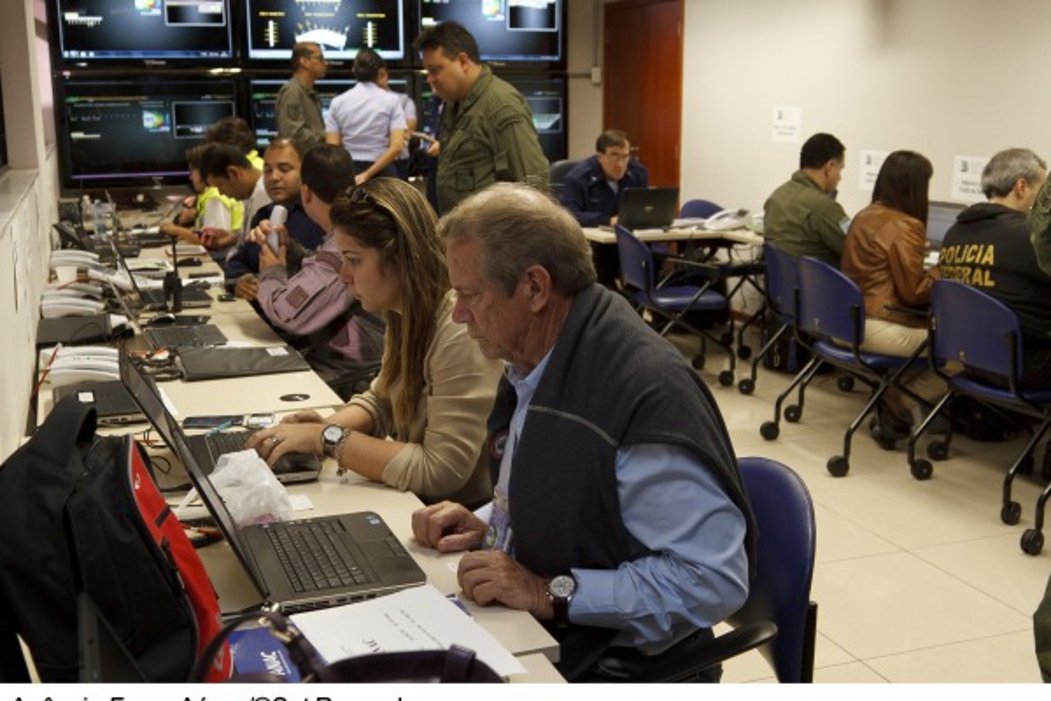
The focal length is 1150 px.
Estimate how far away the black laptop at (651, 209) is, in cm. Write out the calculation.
Endpoints: (618, 209), (678, 208)
Actual size ≈ 36.6 cm
Size in pixels = sqrt((678 - 618)^2 + (209 - 208)^2) = 60 px
Depth = focal length * actual size / size in pixels = 1150 * 36.6 / 60 = 701.5 cm
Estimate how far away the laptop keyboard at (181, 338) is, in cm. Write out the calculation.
Endpoints: (145, 338), (224, 335)
Actual size ≈ 26.3 cm
Size in pixels = sqrt((224 - 145)^2 + (338 - 335)^2) = 79 px
Depth = focal length * actual size / size in pixels = 1150 * 26.3 / 79 = 382.8 cm
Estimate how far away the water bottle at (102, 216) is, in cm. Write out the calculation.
Endpoints: (101, 201), (101, 236)
Actual size ≈ 21.3 cm
Size in pixels = 236 - 201 = 35 px
Depth = focal length * actual size / size in pixels = 1150 * 21.3 / 35 = 699.9 cm
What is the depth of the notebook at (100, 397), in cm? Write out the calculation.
Endpoints: (54, 404), (135, 402)
Actual size ≈ 20.8 cm
Size in pixels = sqrt((135 - 54)^2 + (404 - 402)^2) = 81 px
Depth = focal length * actual size / size in pixels = 1150 * 20.8 / 81 = 295.3 cm
